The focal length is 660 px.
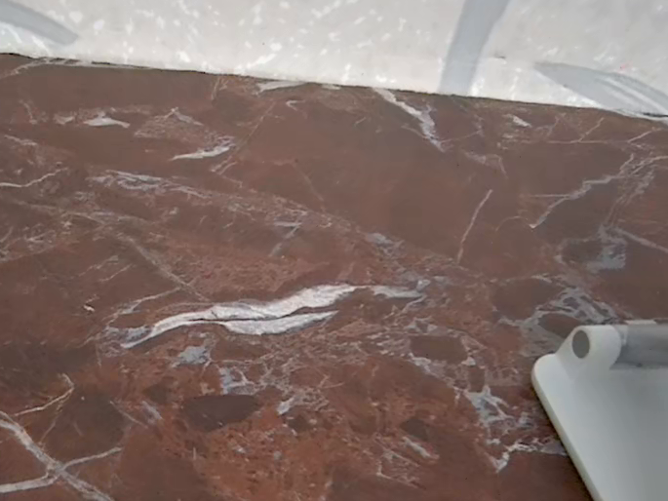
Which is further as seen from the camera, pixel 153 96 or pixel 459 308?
pixel 153 96

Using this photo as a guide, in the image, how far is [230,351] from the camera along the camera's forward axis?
0.245m

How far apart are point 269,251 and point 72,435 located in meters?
0.121

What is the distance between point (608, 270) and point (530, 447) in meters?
0.109

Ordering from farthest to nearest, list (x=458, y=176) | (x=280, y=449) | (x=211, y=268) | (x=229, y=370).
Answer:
1. (x=458, y=176)
2. (x=211, y=268)
3. (x=229, y=370)
4. (x=280, y=449)

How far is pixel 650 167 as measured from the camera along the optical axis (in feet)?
1.301

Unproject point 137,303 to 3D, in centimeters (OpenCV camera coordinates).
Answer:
(-7.7, 1.9, 25.3)

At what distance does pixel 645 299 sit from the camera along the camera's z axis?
316mm

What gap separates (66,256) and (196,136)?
0.110 m

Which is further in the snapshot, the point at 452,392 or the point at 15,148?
the point at 15,148

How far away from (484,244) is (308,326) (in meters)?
0.098

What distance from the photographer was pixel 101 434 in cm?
20.5

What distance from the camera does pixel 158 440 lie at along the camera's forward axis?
209 millimetres

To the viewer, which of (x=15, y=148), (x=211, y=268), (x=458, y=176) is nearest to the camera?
(x=211, y=268)

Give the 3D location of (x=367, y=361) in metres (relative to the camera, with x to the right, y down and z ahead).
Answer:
(0.010, 0.039, 0.256)

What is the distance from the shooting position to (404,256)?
0.307 metres

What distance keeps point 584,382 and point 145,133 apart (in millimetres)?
226

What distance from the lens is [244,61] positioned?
1.459ft

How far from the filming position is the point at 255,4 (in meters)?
0.427

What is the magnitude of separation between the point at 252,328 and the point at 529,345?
10.5cm

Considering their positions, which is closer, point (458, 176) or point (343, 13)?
point (458, 176)

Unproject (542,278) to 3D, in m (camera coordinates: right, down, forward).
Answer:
(0.082, 0.013, 0.314)

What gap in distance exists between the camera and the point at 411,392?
0.250 meters
